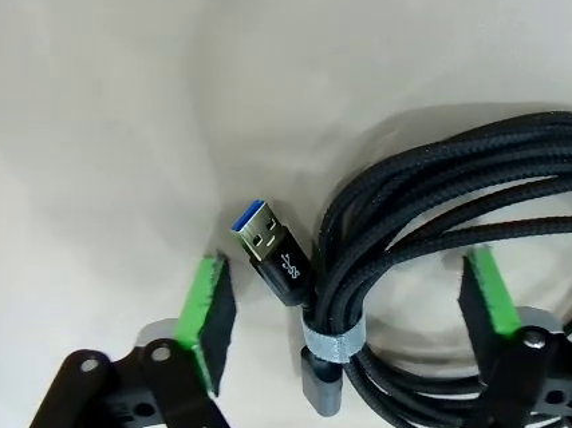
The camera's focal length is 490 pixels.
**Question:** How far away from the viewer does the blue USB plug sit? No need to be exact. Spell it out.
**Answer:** Thirteen centimetres

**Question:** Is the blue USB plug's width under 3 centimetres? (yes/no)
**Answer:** Yes

